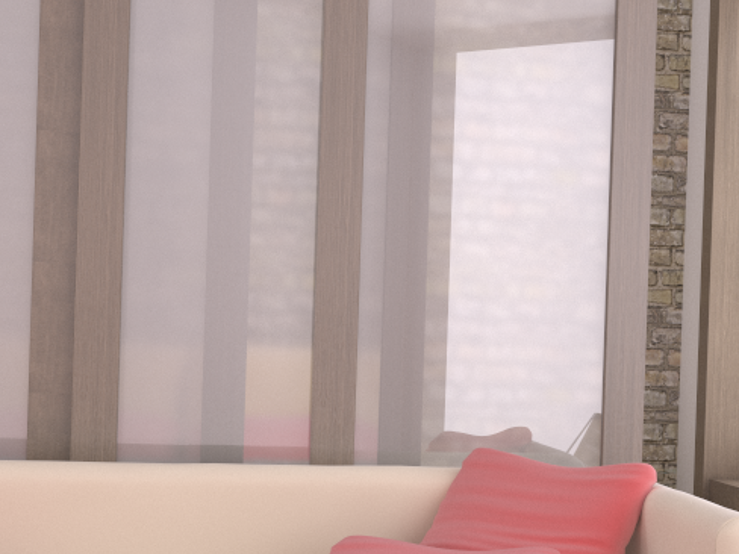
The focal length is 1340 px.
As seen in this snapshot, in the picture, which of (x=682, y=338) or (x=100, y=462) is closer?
(x=100, y=462)

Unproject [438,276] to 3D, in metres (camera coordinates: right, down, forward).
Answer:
(0.16, 0.00, 3.18)

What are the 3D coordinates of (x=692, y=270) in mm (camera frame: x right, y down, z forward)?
(1473, -34, 6030)

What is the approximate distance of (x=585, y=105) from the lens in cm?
323

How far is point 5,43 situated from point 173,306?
71 cm

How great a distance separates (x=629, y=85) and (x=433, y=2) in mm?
508

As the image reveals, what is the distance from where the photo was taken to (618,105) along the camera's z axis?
323cm

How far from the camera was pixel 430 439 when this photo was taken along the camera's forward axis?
10.4ft

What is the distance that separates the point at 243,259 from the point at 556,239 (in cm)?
74

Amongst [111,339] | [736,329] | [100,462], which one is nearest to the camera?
[100,462]

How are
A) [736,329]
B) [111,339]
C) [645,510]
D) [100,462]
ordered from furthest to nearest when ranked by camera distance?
[736,329] → [111,339] → [100,462] → [645,510]

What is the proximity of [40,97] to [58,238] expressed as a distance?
32 cm

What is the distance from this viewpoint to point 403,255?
3.17m

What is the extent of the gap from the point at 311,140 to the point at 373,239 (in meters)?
0.28

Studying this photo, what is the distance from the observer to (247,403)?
3167mm

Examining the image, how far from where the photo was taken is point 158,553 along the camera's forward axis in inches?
111

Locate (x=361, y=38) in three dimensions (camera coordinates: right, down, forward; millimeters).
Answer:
(-16, -551, 3171)

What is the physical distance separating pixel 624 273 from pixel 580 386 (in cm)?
29

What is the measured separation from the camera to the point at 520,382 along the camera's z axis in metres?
3.18

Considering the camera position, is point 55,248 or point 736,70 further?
point 736,70

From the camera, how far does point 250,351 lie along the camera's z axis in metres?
3.17

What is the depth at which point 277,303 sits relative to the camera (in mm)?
3185
